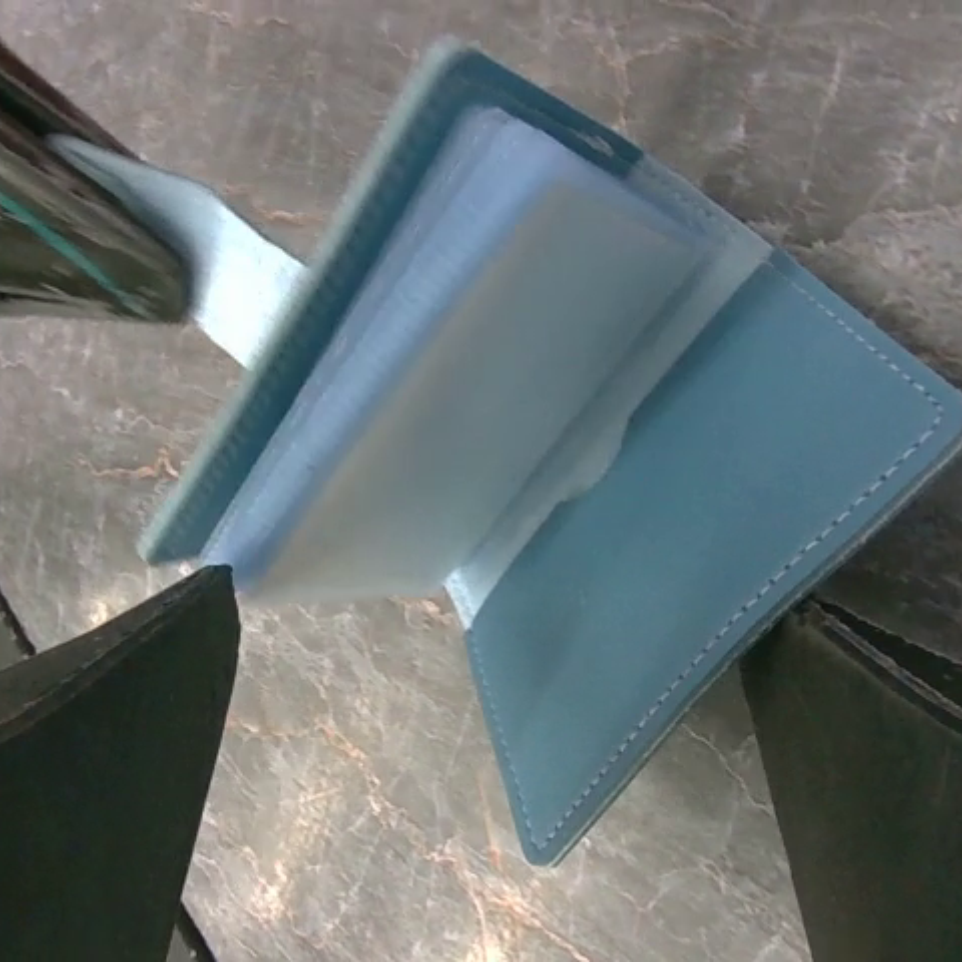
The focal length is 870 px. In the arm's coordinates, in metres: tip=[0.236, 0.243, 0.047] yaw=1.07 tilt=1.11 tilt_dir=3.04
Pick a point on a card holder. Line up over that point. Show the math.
Card holder: pixel (572, 415)
Spot straight below the gripper: (537, 579)
Error right in the picture ≈ 0.011 m
Error up in the picture ≈ 0.030 m
Picture right, in the arm's axes = (cos(yaw), sin(yaw)) = (cos(1.07), sin(1.07)) = (0.480, 0.877)
Picture up, in the arm's axes = (-sin(yaw), cos(yaw)) = (-0.877, 0.480)
Move = error right · picture right + error up · picture up = 0.011 · (0.480, 0.877) + 0.030 · (-0.877, 0.480) = (-0.021, 0.024) m
Goal = tip + move = (0.236, 0.243) + (-0.021, 0.024) = (0.215, 0.267) m
Length of the move = √((-0.021)² + 0.024²) = 0.032 m
Lined up already (within 0.02 m)? 0.032 ≥ 0.02, so no
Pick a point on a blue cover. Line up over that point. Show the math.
Blue cover: pixel (796, 425)
Spot straight below the gripper: (537, 579)
Error right in the picture ≈ 0.052 m
Error up in the picture ≈ 0.024 m
Picture right, in the arm's axes = (cos(yaw), sin(yaw)) = (cos(1.07), sin(1.07)) = (0.480, 0.877)
Picture up, in the arm's axes = (-sin(yaw), cos(yaw)) = (-0.877, 0.480)
Move = error right · picture right + error up · picture up = 0.052 · (0.480, 0.877) + 0.024 · (-0.877, 0.480) = (0.004, 0.057) m
Goal = tip + move = (0.236, 0.243) + (0.004, 0.057) = (0.240, 0.300) m
Length of the move = √(0.004² + 0.057²) = 0.057 m
Lined up already (within 0.02 m)? 0.057 ≥ 0.02, so no
